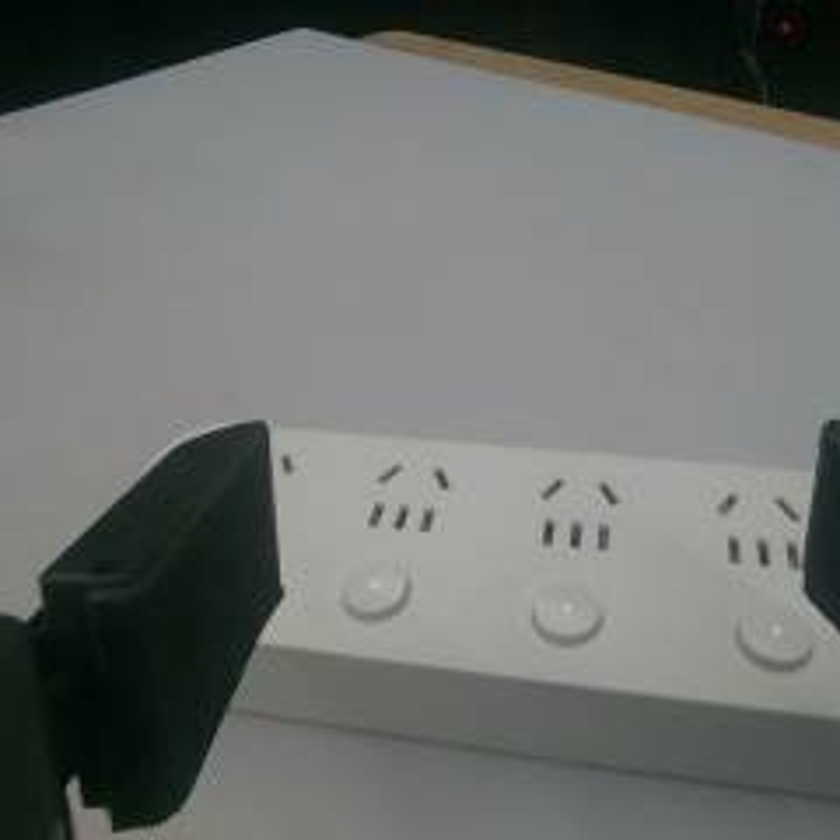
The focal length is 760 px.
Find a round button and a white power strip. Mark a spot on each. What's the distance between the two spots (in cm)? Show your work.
Round button: pixel (775, 635), depth: about 15.1 cm
White power strip: pixel (547, 607), depth: about 15.9 cm
Difference in the image plane: about 4.5 cm
Depth difference = 15.9 - 15.1 = 0.8 cm
Straight-line distance = sqrt(difference in the image plane^2 + depth difference^2) = sqrt(4.5^2 + 0.8^2) = 4.6 cm
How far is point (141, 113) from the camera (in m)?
0.524
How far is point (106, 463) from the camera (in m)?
0.250
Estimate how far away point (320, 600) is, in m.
0.166
